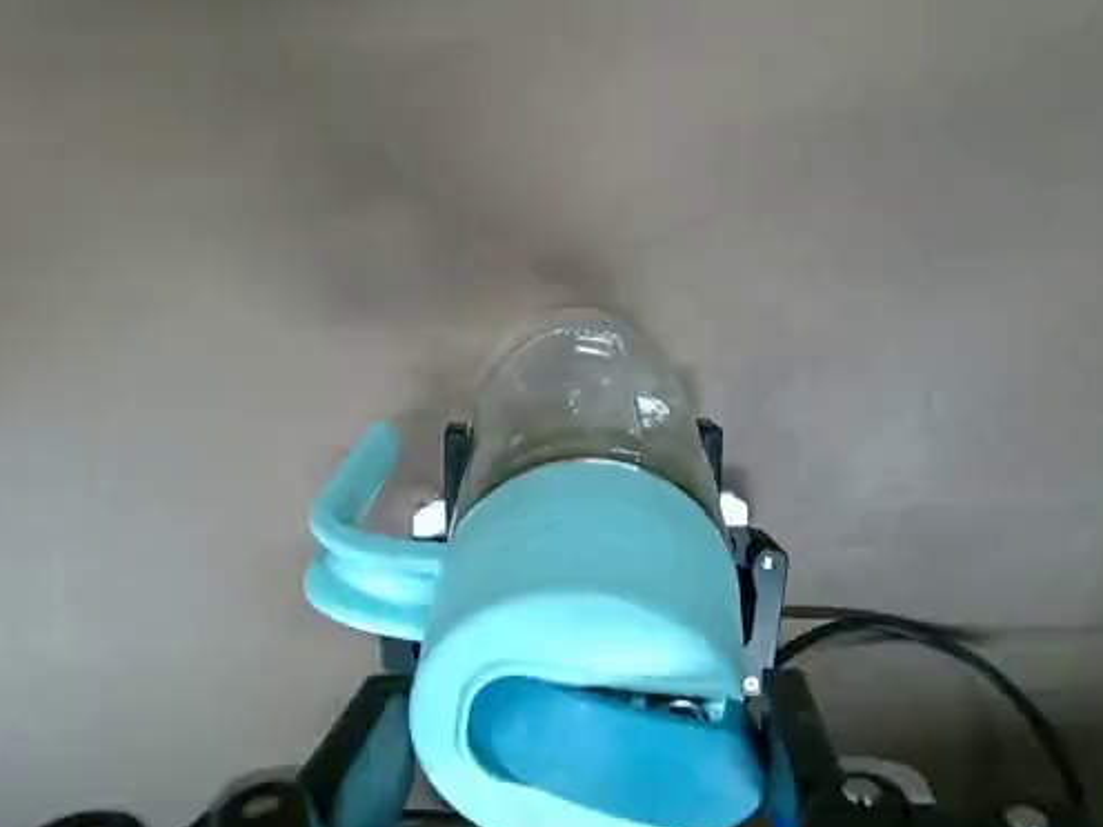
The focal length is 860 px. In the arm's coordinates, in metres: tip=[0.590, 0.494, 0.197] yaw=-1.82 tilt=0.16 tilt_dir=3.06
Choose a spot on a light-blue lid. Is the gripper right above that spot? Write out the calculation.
Light-blue lid: at (577, 616)
Going straight down, the gripper lands at: (589, 696)
Error right in the image ~ -0.001 m
Error up in the image ~ 0.024 m
Image right, in the arm's axes = (cos(yaw), sin(yaw)) = (cos(-1.82), sin(-1.82)) = (-0.247, -0.969)
Image up, in the arm's axes = (-sin(yaw), cos(yaw)) = (0.969, -0.247)
Move = error right * image right + error up * image up = -0.001 * (-0.247, -0.969) + 0.024 * (0.969, -0.247) = (0.024, -0.005) m
Goal = tip + move = (0.590, 0.494) + (0.024, -0.005) = (0.614, 0.489) m
Distance to move = sqrt(0.024**2 + (-0.005)**2) = 0.025 m
Lined up (within 0.02 m)? 0.025 >= 0.02, so no
